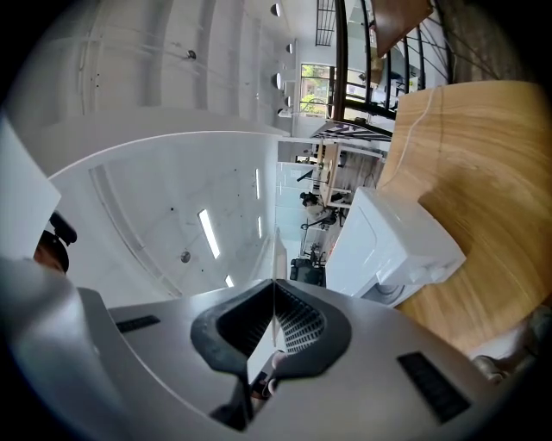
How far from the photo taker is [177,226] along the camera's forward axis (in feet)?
7.957

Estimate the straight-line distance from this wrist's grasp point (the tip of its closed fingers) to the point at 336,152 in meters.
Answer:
2.024

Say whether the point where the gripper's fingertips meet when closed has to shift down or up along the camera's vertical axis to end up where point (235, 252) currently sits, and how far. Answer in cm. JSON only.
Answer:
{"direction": "down", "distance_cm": 143.7}

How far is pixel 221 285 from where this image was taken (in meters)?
4.445

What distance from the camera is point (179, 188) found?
2.366 metres

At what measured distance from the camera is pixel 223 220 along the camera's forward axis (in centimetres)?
432.5

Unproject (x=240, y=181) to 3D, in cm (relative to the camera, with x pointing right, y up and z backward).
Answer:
(-149.4, 154.0, -508.7)

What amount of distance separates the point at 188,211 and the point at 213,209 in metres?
0.980

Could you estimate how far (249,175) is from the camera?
18.275 ft

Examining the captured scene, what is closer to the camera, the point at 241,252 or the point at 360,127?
the point at 360,127

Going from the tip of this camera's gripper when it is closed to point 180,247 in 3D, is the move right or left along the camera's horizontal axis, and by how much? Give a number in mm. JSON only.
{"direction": "left", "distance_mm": 2199}

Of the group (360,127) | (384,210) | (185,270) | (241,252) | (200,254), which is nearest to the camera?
(384,210)

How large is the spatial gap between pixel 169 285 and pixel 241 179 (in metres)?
4.340

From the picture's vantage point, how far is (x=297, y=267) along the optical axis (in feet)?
9.367

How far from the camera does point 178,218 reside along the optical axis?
2.424 metres

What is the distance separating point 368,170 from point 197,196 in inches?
149.63

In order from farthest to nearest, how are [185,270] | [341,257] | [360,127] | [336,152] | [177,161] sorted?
1. [185,270]
2. [177,161]
3. [336,152]
4. [360,127]
5. [341,257]

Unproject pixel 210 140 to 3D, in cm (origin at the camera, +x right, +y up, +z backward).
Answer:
(-177.2, 207.8, -292.7)

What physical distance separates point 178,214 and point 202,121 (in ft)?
7.273

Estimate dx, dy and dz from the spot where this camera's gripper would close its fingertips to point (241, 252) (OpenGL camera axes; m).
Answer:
(-1.679, -1.587, -5.954)

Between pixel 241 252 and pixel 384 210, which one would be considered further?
pixel 241 252

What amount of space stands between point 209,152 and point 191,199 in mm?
1374

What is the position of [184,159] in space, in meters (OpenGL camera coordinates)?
(-1.991, 1.275, -2.308)

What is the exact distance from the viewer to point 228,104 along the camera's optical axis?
299.0 cm

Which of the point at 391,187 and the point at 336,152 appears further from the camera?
the point at 336,152

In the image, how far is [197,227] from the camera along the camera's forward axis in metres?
3.064

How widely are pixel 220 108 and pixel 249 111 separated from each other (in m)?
1.699
